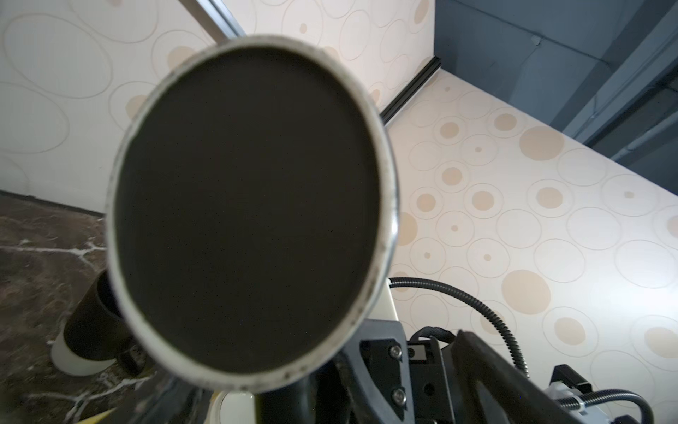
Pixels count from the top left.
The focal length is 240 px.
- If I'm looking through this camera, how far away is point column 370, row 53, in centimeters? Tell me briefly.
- I'd say 67.4 centimetres.
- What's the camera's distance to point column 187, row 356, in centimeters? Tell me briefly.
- Estimated at 5.3 centimetres.
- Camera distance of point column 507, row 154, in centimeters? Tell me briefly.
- It's about 71.4 centimetres away.
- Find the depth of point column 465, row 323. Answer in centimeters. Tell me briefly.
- Point column 465, row 323 sits about 65.7 centimetres away.
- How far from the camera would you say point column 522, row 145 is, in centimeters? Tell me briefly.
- 70.6 centimetres, roughly.
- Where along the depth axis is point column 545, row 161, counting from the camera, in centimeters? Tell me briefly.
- Depth: 67.4 centimetres.
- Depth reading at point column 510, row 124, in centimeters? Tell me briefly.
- 73.0 centimetres from the camera.
